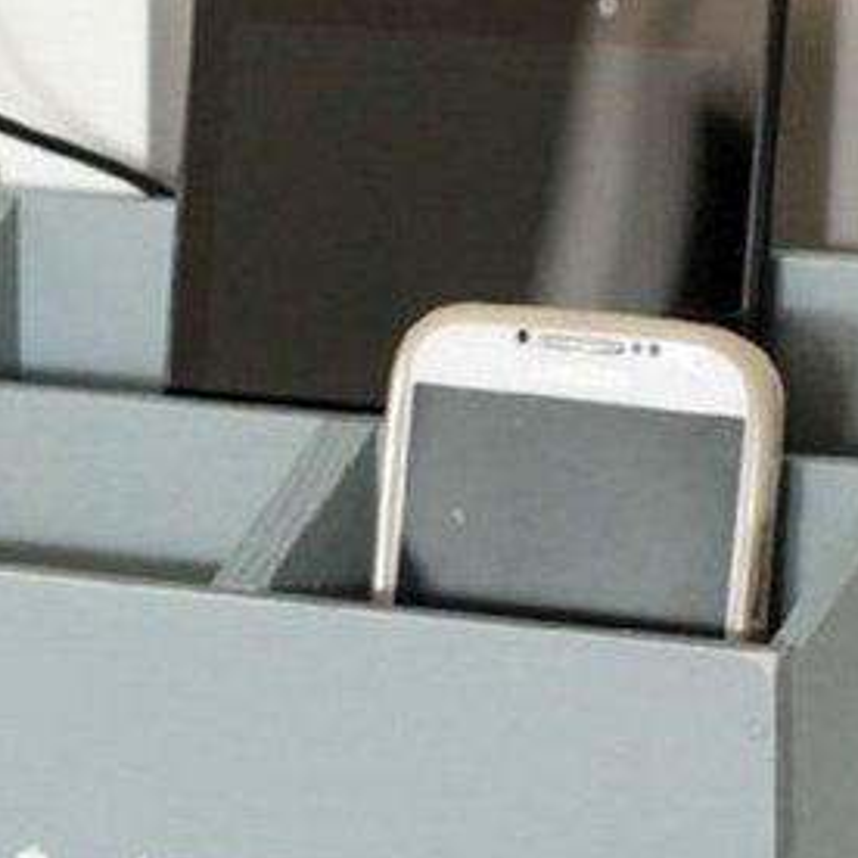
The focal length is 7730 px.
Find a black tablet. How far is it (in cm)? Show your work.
Pixel: (464, 125)
Endpoints: (178, 206), (781, 38)
Size in pixels = sqrt((781 - 178)^2 + (206 - 38)^2) = 626 px
Real size: about 12.1 cm
Depth = focal length * real size / size in pixels = 7730 * 12.1 / 626 = 149.4 cm
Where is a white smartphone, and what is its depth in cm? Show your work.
Pixel: (579, 470)
Endpoints: (387, 446), (775, 495)
Size in pixels = sqrt((775 - 387)^2 + (495 - 446)^2) = 391 px
Real size: about 7.1 cm
Depth = focal length * real size / size in pixels = 7730 * 7.1 / 391 = 140.4 cm
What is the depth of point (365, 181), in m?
1.503
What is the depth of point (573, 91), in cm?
148.4
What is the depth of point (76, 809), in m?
1.412
